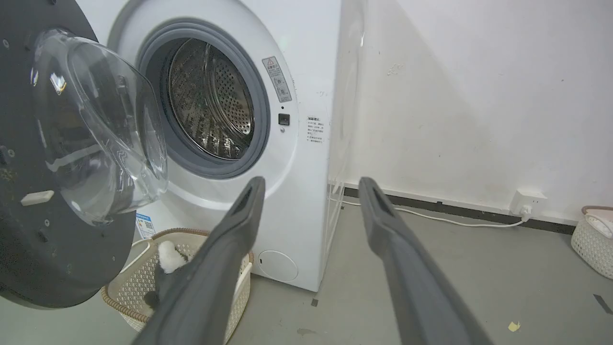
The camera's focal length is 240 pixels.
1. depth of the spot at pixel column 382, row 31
30.5 inches
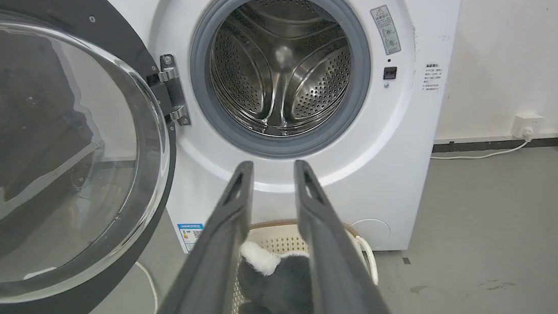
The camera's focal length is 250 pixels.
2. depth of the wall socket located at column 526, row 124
37.4 inches
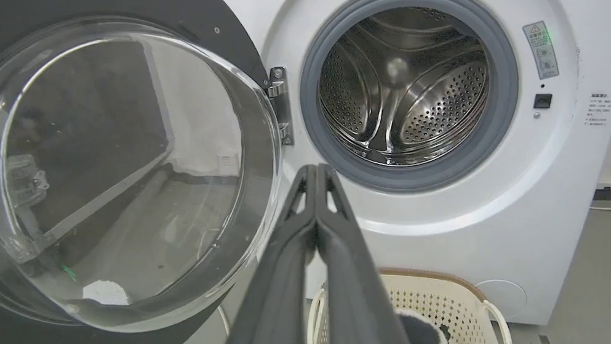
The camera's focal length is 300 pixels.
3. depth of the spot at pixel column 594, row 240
30.4 inches
